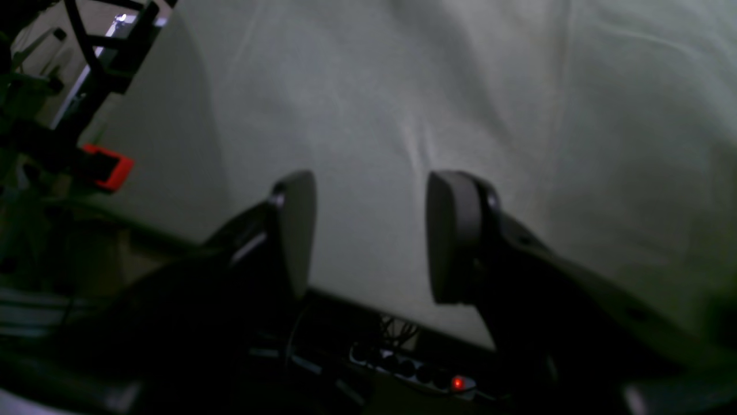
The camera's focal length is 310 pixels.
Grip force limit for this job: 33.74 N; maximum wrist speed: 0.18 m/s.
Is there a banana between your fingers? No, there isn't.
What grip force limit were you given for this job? The grip force limit is 33.74 N.
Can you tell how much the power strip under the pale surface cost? No, the photo doesn't show what it cost.
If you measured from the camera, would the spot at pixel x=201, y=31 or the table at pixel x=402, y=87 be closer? the table at pixel x=402, y=87
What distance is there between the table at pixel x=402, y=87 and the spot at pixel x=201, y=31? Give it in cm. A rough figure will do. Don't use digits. twenty-one centimetres
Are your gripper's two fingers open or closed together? They are open, with a gap between them.
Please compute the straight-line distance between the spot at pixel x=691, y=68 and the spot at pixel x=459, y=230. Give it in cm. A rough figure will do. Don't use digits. twenty-two centimetres
